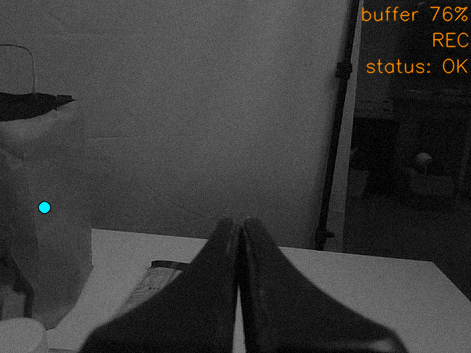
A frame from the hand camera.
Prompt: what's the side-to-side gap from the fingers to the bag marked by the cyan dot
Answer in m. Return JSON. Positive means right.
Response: {"right_m": -0.212}

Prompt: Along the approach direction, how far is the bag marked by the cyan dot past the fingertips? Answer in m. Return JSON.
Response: {"result_m": 0.270}

